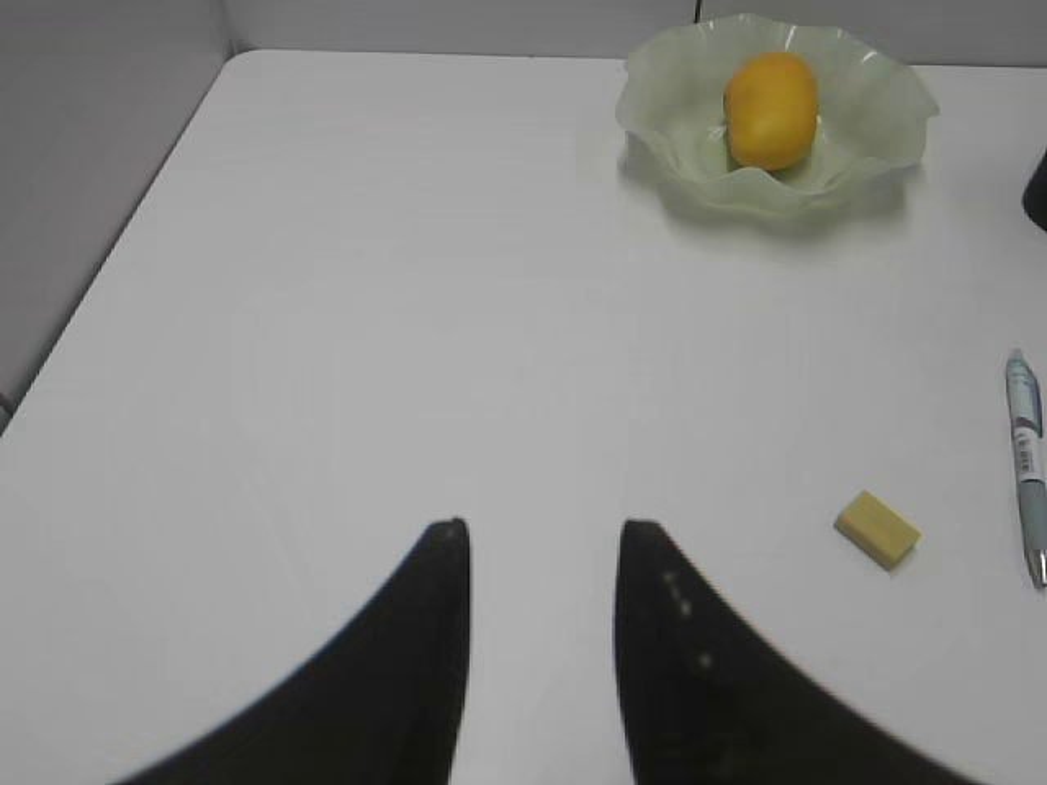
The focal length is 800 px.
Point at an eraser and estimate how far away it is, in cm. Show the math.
Position in the image: (871, 524)
Endpoints: (861, 549), (892, 511)
Size in the image = √((892 - 861)² + (549 - 511)²) = 49 px
Physical size ≈ 2.4 cm
Distance = focal length × physical size / size in the image = 800 × 2.4 / 49 = 39.2 cm
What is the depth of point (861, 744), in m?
0.066
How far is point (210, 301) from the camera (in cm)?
50.0
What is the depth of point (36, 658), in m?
0.355
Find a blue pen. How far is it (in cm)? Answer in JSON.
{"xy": [1023, 388], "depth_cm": 43.7}
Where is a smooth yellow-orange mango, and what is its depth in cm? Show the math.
Position in the image: (772, 94)
Endpoints: (727, 111), (817, 111)
Size in the image = 817 - 727 = 90 px
Physical size ≈ 6.0 cm
Distance = focal length × physical size / size in the image = 800 × 6.0 / 90 = 53.3 cm
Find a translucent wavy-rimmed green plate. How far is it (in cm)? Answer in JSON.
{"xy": [877, 107], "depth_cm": 57.4}
